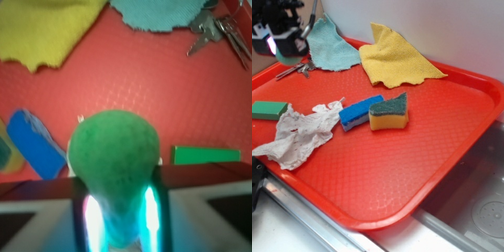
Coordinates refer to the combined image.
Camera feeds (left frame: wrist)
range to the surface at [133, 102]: 17 cm
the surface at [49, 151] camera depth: 17 cm
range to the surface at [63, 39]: 17 cm
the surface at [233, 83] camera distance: 18 cm
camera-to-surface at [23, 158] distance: 17 cm
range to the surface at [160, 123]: 17 cm
